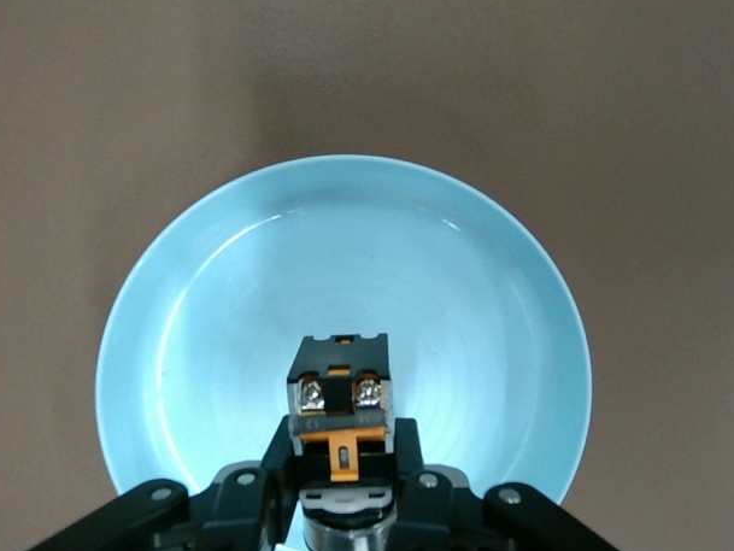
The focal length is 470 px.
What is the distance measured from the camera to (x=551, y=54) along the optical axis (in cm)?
17.9

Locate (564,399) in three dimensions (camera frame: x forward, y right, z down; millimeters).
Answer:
(182, 78, 49)

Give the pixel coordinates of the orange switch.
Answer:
(340,397)

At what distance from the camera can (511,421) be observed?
191mm

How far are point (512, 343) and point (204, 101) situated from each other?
15.2 cm

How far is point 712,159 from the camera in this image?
186mm

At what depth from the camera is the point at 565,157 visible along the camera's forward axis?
184 millimetres

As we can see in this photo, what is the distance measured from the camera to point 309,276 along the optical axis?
0.181 meters

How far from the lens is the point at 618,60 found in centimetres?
18.0

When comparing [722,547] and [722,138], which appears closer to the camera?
[722,138]

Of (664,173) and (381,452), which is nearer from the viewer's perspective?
(381,452)

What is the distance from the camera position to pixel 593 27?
17.8cm

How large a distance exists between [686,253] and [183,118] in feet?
0.685

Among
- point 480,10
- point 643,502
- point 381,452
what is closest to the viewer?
point 381,452

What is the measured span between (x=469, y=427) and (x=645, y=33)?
6.73 inches

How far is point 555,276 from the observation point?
0.557 feet

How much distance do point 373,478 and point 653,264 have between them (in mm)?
147

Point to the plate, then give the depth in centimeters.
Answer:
[218, 326], 18.2 centimeters

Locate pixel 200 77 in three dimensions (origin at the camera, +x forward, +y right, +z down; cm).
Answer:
(17.6, -6.2, -7.4)
